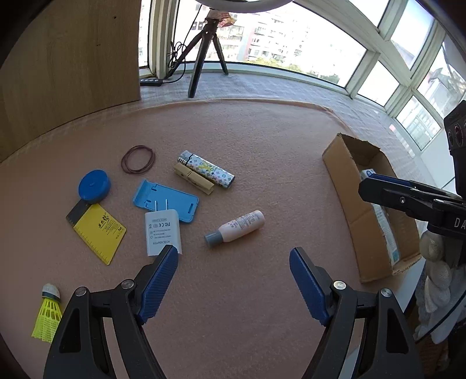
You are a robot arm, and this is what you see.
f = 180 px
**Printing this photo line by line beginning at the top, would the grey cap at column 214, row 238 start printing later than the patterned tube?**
yes

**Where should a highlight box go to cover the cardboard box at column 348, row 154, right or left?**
right

